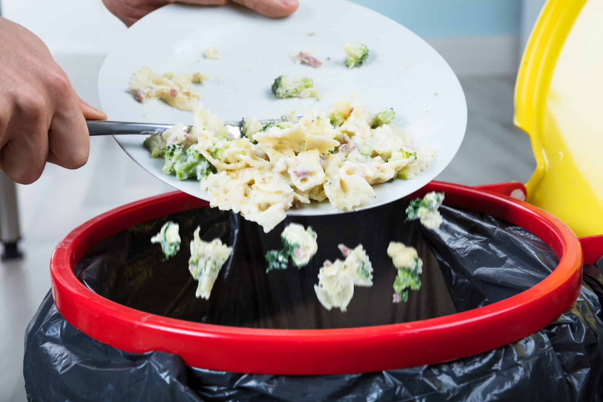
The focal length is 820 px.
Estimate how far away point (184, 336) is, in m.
0.481
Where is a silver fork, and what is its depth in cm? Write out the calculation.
Pixel: (144, 127)
Opposite edges: (88, 130), (281, 120)
Apparent span = √((281 - 88)² + (130 - 120)²) = 193 px
Physical span ≈ 13.7 cm
Distance from the camera = focal length × physical span / apparent span = 820 × 13.7 / 193 = 58.2 cm
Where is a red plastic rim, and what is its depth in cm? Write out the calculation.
Pixel: (329, 340)
Opposite edges: (61, 312), (575, 297)
Apparent span = √((575 - 61)² + (312 - 297)²) = 514 px
Physical span ≈ 30.6 cm
Distance from the camera = focal length × physical span / apparent span = 820 × 30.6 / 514 = 48.8 cm
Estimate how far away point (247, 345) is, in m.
0.474
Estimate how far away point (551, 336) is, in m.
0.518
